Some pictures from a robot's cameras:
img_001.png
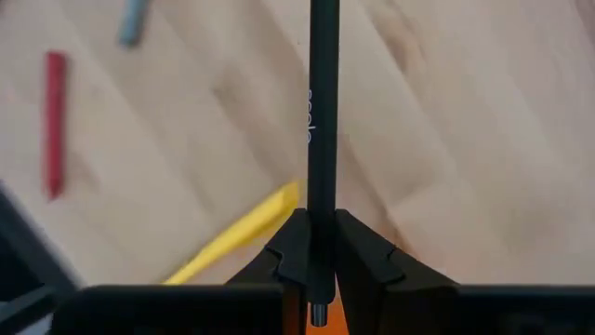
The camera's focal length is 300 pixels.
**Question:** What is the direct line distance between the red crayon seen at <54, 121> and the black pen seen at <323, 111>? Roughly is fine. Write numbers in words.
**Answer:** Eighteen centimetres.

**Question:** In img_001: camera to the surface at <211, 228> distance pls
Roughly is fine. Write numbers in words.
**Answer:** Eighteen centimetres.

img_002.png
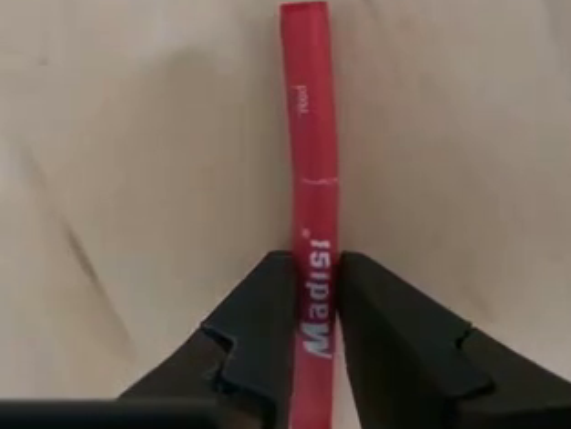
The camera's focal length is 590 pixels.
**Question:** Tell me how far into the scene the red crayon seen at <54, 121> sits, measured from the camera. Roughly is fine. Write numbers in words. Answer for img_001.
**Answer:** Eighteen centimetres.

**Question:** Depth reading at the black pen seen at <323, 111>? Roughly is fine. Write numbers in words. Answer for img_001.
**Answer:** Nine centimetres.

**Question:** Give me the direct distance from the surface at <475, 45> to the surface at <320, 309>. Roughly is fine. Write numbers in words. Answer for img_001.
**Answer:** Fifteen centimetres.

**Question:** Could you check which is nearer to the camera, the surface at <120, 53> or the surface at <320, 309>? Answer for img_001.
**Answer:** The surface at <320, 309>.

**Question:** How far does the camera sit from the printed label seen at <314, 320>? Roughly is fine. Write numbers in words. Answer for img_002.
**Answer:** Ten centimetres.

